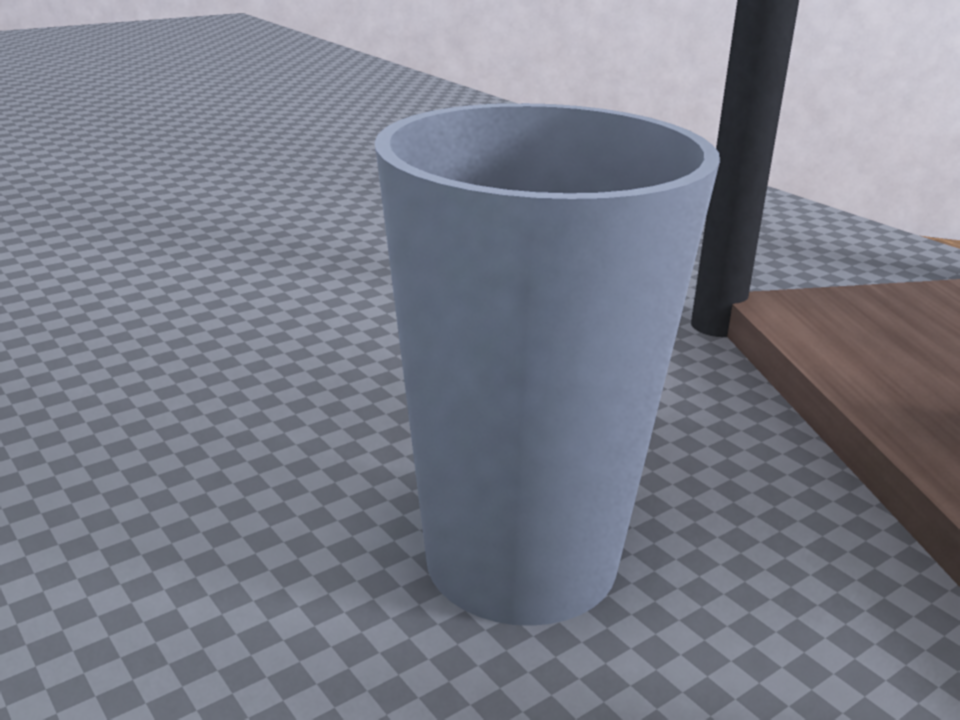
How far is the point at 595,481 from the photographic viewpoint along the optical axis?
0.688 ft

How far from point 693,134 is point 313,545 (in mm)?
140

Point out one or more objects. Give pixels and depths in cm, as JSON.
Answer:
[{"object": "cup", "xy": [536, 335], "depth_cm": 18.5}]

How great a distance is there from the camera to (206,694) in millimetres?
209

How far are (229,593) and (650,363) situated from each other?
11.8 cm

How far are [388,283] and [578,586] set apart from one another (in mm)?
208

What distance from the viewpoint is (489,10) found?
2826 mm

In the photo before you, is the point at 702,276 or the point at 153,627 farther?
the point at 702,276

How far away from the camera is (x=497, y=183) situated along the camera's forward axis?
23.5 cm

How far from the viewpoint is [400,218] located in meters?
0.19

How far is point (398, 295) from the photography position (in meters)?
0.20

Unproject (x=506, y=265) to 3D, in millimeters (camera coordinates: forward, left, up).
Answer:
(178, -5, 17)

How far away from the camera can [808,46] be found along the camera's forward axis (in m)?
2.63

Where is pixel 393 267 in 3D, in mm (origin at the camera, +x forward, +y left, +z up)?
(202, 18, 19)

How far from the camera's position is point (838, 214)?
50.1 cm

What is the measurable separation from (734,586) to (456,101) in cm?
52.1

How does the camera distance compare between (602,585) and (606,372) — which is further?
(602,585)

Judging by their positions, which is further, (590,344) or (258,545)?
(258,545)
